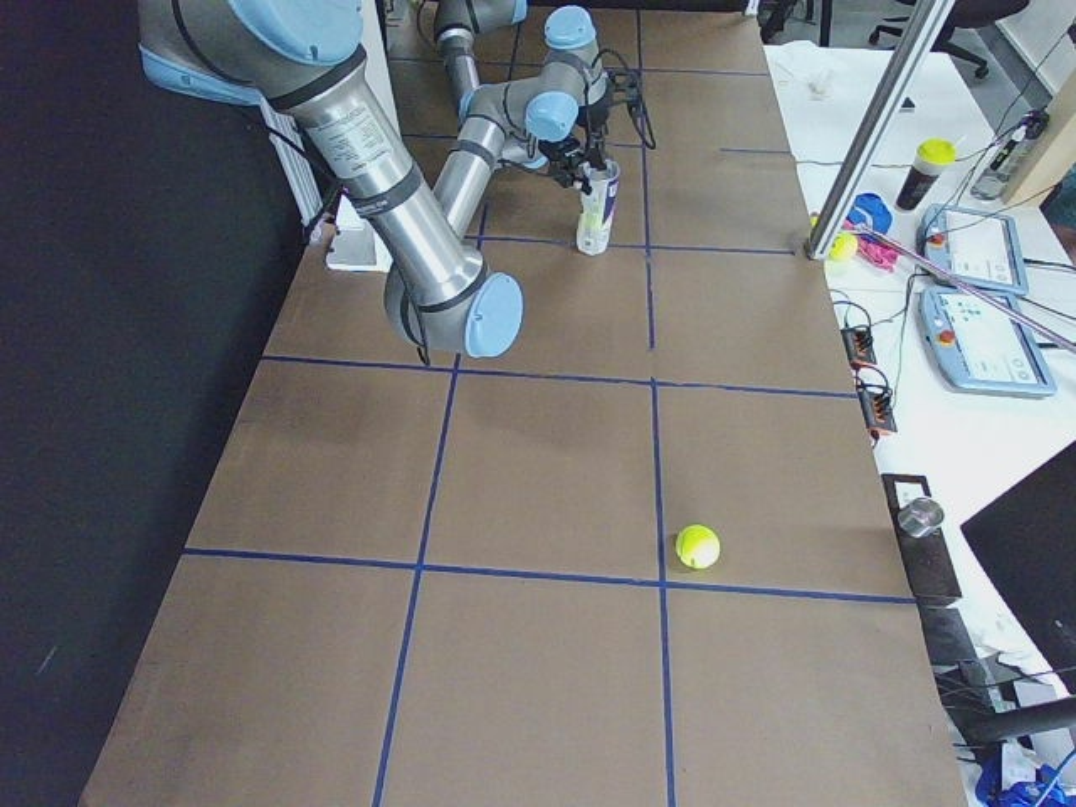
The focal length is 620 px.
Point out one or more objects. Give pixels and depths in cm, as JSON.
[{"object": "small metal cup", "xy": [920, 516], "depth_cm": 108.1}, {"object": "aluminium frame post", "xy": [922, 32], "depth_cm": 102.6}, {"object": "blue cloth", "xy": [866, 209], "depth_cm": 167.4}, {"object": "dark bottle yellow lid", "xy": [933, 153], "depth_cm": 156.1}, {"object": "reacher grabber stick", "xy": [1070, 343], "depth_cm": 138.6}]
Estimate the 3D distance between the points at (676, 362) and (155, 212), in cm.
97.0
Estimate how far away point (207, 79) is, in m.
0.64
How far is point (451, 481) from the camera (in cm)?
111.1
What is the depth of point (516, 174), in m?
1.62
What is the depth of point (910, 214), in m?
1.69
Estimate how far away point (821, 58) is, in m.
2.17
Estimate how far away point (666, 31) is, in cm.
206.8
